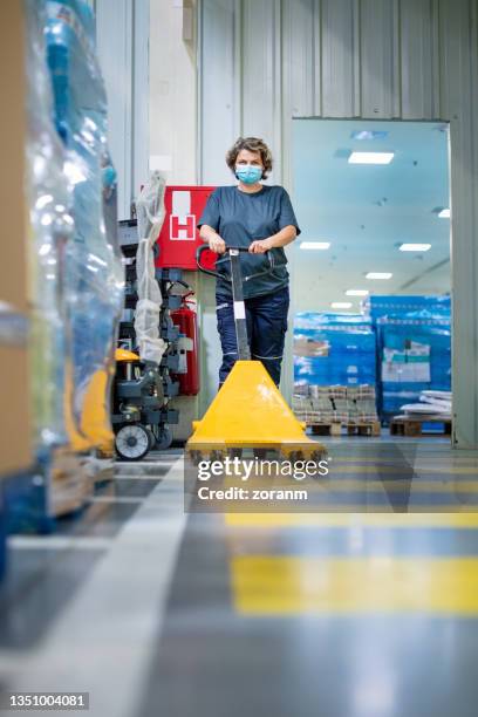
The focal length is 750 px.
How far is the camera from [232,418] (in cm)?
326

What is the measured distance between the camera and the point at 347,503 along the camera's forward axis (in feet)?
7.66

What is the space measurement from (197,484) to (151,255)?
9.81ft

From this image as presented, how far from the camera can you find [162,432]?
5445 millimetres

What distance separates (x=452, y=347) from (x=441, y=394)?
10.4 ft

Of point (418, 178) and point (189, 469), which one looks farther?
point (418, 178)

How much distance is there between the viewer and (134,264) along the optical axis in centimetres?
549

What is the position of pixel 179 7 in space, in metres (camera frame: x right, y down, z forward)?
(-0.53, -3.15, 6.74)

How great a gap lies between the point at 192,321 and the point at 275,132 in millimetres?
1988

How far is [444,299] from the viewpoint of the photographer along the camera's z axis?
12.1 m

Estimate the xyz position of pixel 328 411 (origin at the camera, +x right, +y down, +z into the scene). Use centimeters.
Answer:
(116, 69, 968)

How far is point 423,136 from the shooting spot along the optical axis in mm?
10250

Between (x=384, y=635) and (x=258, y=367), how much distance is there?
248cm

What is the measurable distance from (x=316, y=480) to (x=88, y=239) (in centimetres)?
213

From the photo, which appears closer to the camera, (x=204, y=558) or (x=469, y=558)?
(x=204, y=558)

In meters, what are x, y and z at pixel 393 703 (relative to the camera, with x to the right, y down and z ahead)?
(0.15, 0.33, 0.71)

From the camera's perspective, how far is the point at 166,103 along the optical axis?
6750mm

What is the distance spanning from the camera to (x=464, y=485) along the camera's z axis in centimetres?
318

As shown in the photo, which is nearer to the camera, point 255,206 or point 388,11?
point 255,206

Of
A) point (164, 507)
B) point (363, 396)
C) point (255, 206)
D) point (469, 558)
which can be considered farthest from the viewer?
point (363, 396)

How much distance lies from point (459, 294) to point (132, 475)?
16.4 ft

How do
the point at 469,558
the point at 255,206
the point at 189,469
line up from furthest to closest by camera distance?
1. the point at 255,206
2. the point at 189,469
3. the point at 469,558

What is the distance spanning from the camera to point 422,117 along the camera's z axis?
281 inches
